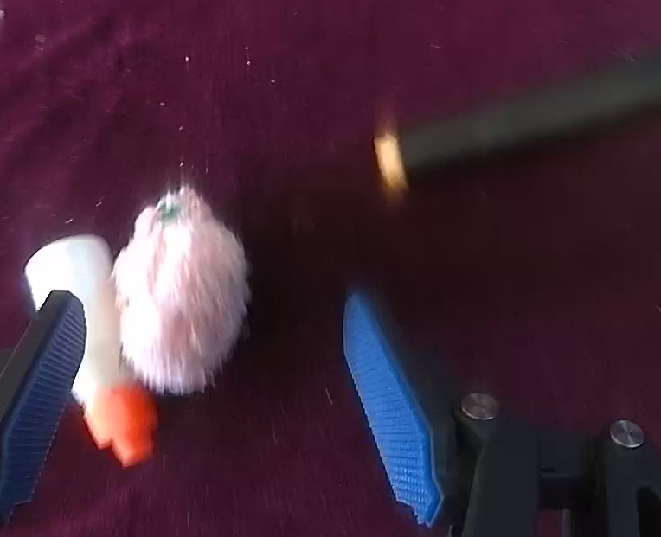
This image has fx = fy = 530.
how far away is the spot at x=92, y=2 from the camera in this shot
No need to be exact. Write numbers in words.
twenty-one centimetres

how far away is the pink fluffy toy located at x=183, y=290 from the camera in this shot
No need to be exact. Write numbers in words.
thirteen centimetres

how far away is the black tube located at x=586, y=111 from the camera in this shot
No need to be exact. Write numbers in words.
thirteen centimetres

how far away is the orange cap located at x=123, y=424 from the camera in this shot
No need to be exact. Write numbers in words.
fourteen centimetres

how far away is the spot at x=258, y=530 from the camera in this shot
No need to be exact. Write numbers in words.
fourteen centimetres

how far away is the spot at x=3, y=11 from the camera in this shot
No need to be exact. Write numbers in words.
twenty-three centimetres

